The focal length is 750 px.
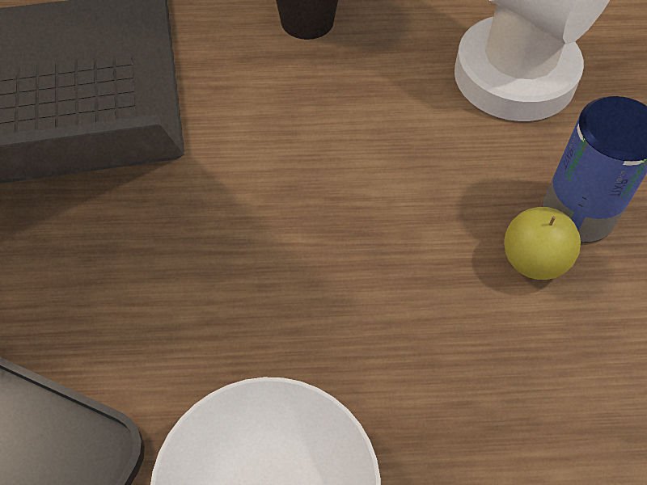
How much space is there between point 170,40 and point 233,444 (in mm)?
436

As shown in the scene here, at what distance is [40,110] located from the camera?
73.1 centimetres

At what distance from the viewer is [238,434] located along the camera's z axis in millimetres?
561

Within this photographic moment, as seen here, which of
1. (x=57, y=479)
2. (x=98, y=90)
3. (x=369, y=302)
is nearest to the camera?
(x=57, y=479)

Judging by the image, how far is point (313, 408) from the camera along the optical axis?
1.817ft

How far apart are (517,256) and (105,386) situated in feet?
1.136

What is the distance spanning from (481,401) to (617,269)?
17.8cm

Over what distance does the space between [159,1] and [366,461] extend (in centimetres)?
54.8

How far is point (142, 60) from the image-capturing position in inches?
30.32

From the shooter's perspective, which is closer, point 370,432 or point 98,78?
point 370,432

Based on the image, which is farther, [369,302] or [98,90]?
[98,90]

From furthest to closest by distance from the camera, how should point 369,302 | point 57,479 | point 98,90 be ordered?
point 98,90, point 369,302, point 57,479

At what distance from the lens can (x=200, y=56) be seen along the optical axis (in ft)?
2.594

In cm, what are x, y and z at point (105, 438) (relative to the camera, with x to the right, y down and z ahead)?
(-16.4, 14.7, 56.7)

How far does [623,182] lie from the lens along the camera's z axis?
59.1cm

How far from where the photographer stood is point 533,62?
710mm

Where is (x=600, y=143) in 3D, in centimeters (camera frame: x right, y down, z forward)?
(21.0, -7.5, 57.2)

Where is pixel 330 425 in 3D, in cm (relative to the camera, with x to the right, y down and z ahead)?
(0.5, 13.4, 55.0)

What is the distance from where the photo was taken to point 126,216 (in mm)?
680

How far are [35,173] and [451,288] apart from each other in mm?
382

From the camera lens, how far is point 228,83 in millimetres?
770

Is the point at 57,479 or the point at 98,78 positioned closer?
the point at 57,479

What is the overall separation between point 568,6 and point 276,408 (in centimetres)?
39.9
